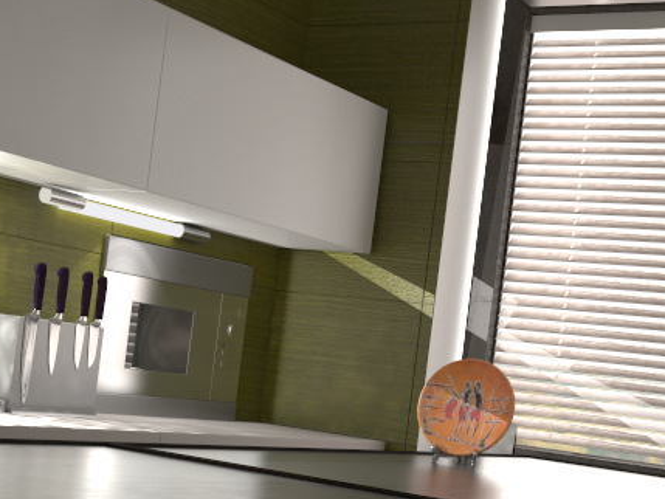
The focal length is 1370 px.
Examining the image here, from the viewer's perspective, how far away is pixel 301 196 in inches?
148

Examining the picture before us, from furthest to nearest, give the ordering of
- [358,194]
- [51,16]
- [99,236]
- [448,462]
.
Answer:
[358,194] > [99,236] > [51,16] > [448,462]

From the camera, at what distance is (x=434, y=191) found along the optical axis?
13.3 feet

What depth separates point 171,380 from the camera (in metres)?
3.84

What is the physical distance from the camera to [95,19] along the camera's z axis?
3034mm

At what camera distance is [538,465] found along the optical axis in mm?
2768

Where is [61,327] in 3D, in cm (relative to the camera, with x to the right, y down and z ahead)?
(-64, 19, 325)

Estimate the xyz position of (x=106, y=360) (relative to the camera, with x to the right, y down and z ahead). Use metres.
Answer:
(-0.60, 0.29, 3.60)

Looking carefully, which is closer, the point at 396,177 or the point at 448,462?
the point at 448,462

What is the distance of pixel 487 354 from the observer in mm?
4060

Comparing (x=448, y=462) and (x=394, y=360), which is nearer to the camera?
(x=448, y=462)

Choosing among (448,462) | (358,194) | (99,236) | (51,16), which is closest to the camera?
(448,462)

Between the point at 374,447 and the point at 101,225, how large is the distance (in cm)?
102

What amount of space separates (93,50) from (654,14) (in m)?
1.72

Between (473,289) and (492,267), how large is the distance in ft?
0.28

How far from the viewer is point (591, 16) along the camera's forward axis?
406 cm

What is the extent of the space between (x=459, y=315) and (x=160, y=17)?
1.40m

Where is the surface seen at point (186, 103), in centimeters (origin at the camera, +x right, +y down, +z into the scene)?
(-35, -35, 332)

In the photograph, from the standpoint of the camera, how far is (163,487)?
1.38 meters

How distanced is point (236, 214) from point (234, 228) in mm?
332

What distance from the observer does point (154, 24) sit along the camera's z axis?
3204mm

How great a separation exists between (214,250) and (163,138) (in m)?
0.80

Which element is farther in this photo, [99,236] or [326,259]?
[326,259]
